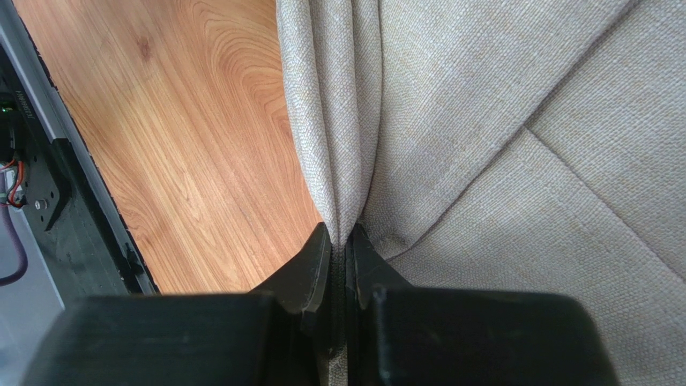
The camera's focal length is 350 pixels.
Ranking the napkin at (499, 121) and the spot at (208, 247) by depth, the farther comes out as the spot at (208, 247).
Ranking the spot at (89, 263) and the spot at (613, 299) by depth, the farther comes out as the spot at (89, 263).
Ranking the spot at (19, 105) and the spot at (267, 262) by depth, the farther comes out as the spot at (19, 105).
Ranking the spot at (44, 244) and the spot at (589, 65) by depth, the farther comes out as the spot at (44, 244).
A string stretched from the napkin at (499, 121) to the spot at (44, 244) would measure 425 millimeters.
